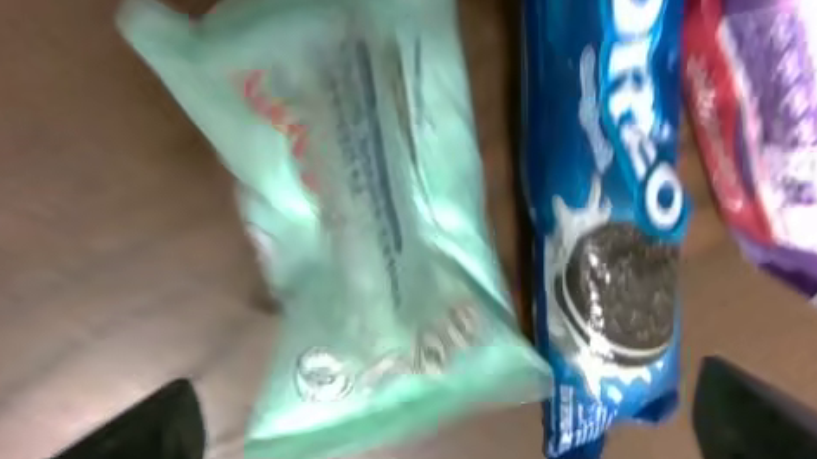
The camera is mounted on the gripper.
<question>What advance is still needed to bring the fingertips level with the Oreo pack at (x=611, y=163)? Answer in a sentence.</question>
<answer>The forward distance from the fingertips along the tool axis to the Oreo pack at (x=611, y=163) is 0.07 m.</answer>
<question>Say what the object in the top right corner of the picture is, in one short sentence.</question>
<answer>It is a shiny purple and red wrapper, only partly in view.</answer>
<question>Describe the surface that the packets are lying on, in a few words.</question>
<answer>A brown, wood-like surface.</answer>
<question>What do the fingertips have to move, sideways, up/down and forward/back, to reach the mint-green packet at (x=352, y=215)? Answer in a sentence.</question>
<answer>Relative to the jaws and in their own frame, the mint-green packet at (x=352, y=215) is 0.02 m to the left, 0.02 m up and 0.05 m forward.</answer>
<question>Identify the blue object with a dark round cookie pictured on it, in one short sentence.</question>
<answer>It is a pack of Oreo cookies.</answer>
